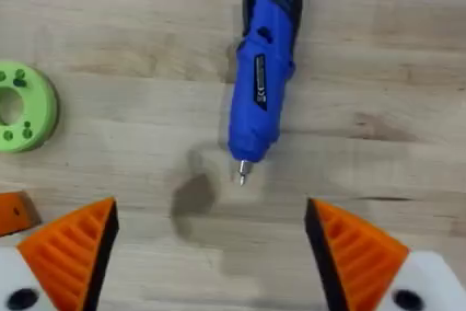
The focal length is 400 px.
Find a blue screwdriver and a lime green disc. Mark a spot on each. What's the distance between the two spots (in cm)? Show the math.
Blue screwdriver: at (272, 15), depth ~ 36.1 cm
Lime green disc: at (4, 76), depth ~ 39.6 cm
Difference across the image ~ 26.4 cm
Depth difference = 39.6 - 36.1 = 3.5 cm
Total distance = sqrt(difference across the image**2 + depth difference**2) = sqrt(26.4**2 + 3.5**2) = 26.6 cm
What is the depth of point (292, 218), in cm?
41.2
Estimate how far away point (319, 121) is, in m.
0.405
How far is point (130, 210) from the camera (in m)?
0.414
